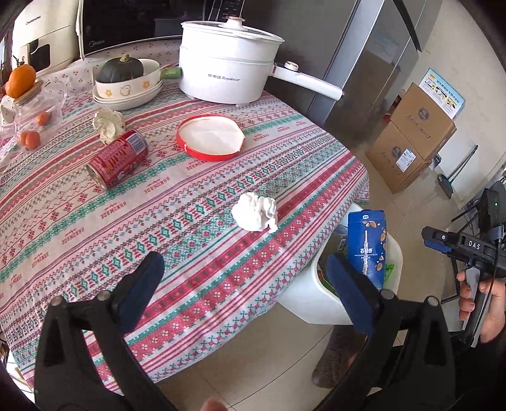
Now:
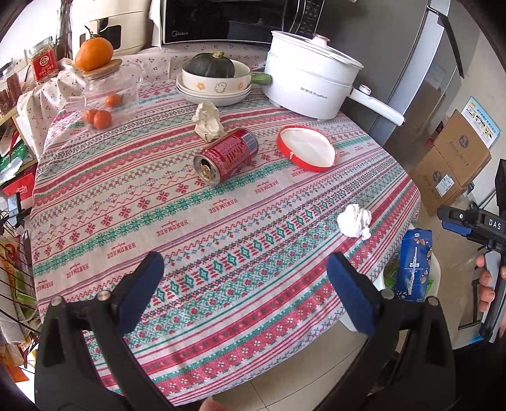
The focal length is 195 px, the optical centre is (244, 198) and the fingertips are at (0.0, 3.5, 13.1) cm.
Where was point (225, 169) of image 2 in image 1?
[107, 174]
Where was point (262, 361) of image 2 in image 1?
[152, 366]
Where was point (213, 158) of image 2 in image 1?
[96, 165]
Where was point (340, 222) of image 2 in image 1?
[235, 215]
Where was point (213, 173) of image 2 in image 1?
[100, 180]
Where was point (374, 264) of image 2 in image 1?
[289, 261]
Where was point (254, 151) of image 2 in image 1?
[142, 151]
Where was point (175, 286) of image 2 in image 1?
[74, 289]
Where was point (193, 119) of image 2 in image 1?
[95, 128]
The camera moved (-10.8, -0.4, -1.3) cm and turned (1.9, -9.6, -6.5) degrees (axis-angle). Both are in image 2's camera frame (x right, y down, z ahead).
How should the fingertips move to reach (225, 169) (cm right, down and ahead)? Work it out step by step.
In image 1: (107, 174)
Lens distortion: too large to triangulate
Depth by eye ≈ 23.8 cm
Right of the camera ≈ -2.4 cm
Down from the camera ≈ -3.7 cm
From the fingertips = (right, down, depth) − fingertips = (-2.4, -3.7, 23.8) − (0.0, 3.5, 13.1) = (-2.4, -7.2, 10.7) cm
Between the fingers? no
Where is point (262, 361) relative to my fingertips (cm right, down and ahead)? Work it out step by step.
In image 1: (152, 366)
Lens distortion: too large to triangulate
Depth by eye ≈ 14.8 cm
Right of the camera ≈ 1.8 cm
Down from the camera ≈ 16.8 cm
From the fingertips = (right, down, depth) − fingertips = (1.8, 16.8, 14.8) − (0.0, 3.5, 13.1) = (1.8, 13.3, 1.7) cm
Between the fingers? no
